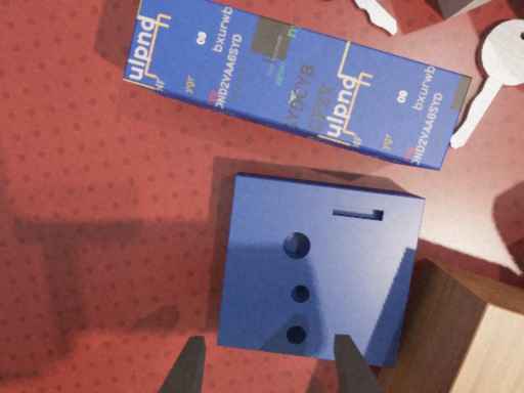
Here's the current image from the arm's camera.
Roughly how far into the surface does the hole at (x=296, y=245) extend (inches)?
0.5
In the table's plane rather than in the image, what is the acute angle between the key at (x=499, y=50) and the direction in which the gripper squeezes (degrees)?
50
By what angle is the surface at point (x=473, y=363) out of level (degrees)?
0
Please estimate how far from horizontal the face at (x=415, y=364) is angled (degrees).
90
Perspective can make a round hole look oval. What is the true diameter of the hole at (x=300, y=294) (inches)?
0.3
